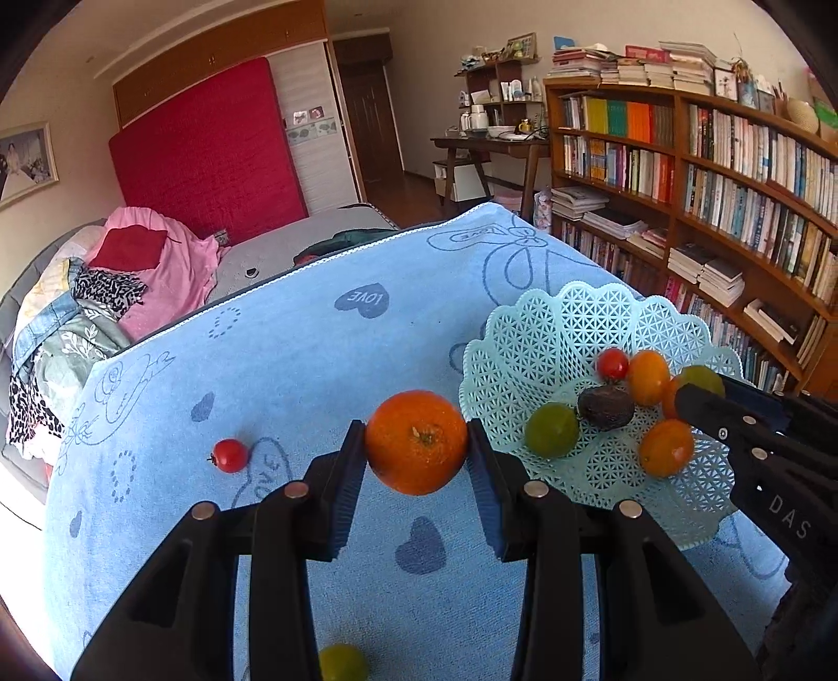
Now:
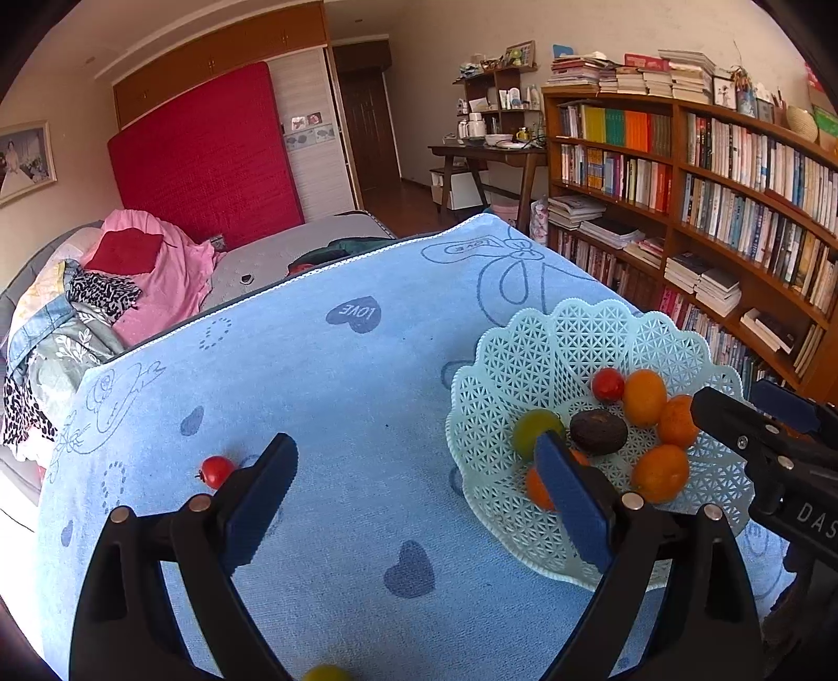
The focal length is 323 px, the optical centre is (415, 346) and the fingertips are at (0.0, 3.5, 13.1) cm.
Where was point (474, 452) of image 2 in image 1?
[485, 423]
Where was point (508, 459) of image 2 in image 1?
[517, 432]
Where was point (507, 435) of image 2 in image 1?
[516, 409]
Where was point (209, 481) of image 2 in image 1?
[221, 464]
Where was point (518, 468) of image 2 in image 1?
[527, 441]
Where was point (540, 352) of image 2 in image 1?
[546, 332]
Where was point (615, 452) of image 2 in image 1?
[620, 428]
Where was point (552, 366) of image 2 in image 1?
[558, 346]
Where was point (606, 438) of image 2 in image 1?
[612, 414]
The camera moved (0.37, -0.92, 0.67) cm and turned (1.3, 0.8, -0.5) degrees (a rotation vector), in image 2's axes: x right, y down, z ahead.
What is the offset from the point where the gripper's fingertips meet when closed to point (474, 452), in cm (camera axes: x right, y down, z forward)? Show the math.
Same point in image 1: (485, 423)
Lens distortion: too large to triangulate
Depth by eye ≈ 17.3 cm
Right of the camera ≈ 3.3 cm
Down from the camera ≈ 6.0 cm
Offset = (right, down, depth) − fingertips = (3.3, 6.0, 17.3) − (0.0, 3.5, 13.1) = (3.3, 2.5, 4.2) cm
Would closing now pinch that exact spot? no
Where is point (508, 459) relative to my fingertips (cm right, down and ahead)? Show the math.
Same point in image 1: (517, 432)
Lens distortion: too large to triangulate
Depth by eye ≈ 18.9 cm
Right of the camera ≈ 5.9 cm
Down from the camera ≈ 7.2 cm
Offset = (right, down, depth) − fingertips = (5.9, 7.2, 18.9) − (0.0, 3.5, 13.1) = (5.9, 3.7, 5.8) cm
Would closing now pinch that exact spot? no
